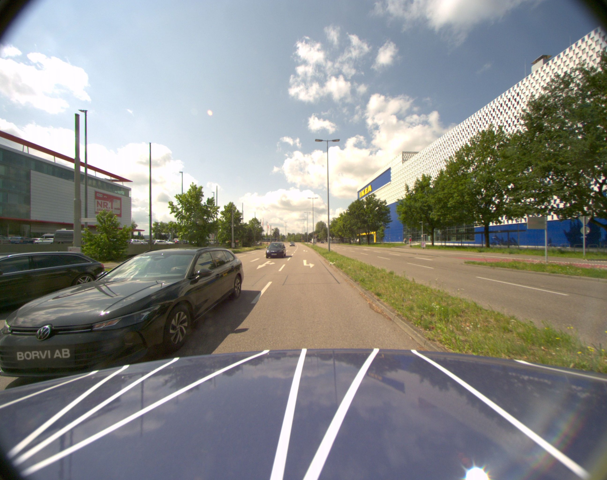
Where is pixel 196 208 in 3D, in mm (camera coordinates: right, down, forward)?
(-16110, -5048, 31856)

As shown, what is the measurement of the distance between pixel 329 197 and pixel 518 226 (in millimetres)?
37896

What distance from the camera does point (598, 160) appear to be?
1612 centimetres

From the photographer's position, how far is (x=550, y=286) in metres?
7.73

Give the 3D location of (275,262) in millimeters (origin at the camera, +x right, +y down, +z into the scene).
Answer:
(-2288, 1580, 16548)

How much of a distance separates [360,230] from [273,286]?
6817 centimetres

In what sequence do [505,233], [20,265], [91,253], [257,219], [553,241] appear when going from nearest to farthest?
1. [20,265]
2. [91,253]
3. [553,241]
4. [505,233]
5. [257,219]

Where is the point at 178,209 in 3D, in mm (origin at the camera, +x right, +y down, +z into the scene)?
(-18155, -4690, 30577)

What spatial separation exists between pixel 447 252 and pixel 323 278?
2490 centimetres

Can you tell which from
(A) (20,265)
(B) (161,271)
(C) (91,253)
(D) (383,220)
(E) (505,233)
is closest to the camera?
(B) (161,271)

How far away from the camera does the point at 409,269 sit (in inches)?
478

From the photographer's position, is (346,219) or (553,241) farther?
(346,219)

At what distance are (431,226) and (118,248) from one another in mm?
46047

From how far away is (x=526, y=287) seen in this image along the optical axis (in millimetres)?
7451

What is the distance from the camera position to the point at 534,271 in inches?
406

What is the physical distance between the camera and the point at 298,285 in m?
8.08

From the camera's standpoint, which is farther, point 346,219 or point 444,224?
point 346,219

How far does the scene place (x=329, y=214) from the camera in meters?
22.6

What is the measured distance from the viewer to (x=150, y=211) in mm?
20911

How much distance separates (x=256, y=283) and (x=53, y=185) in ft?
306

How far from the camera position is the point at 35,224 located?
59094mm

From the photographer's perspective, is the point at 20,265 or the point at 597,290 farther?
the point at 597,290

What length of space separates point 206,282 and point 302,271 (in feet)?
26.8
